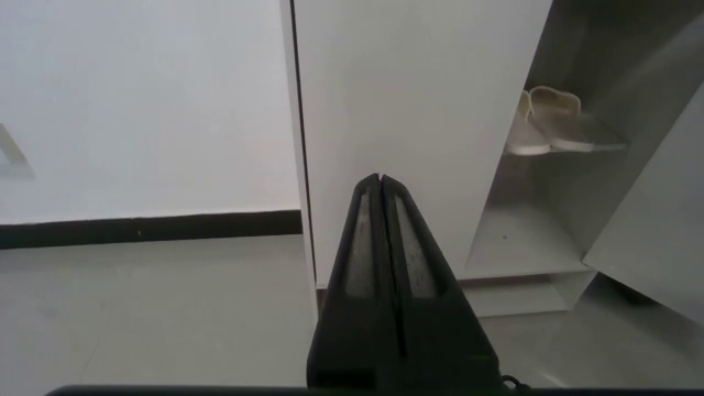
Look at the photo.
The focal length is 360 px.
Q: Which of these two is further from the camera: pixel 653,154, pixel 642,248?
A: Between pixel 653,154 and pixel 642,248, the greater distance from the camera belongs to pixel 642,248.
Q: Say whether pixel 98,375 sits closer to the lens than pixel 265,232 does. Write 1 for yes and 0 for no.
A: 1
Q: Which one is more in the foreground, pixel 128,217 or pixel 556,100?
A: Out of pixel 128,217 and pixel 556,100, closest to the camera is pixel 556,100.
Q: Between pixel 642,248 and pixel 653,154, what's the distance?
A: The direct distance between pixel 642,248 and pixel 653,154 works out to 178 millimetres.
Q: I'd like to know the distance between pixel 265,232 and pixel 556,100.
A: The 3D distance between pixel 265,232 and pixel 556,100 comes to 695 millimetres.
